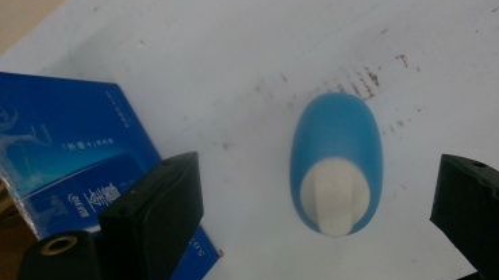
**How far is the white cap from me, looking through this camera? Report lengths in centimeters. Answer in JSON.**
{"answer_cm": 13.2}

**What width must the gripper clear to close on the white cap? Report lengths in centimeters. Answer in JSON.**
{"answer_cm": 3.3}

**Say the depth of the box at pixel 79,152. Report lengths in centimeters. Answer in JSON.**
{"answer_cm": 25.5}

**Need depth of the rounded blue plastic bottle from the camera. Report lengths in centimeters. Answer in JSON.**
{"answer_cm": 15.3}

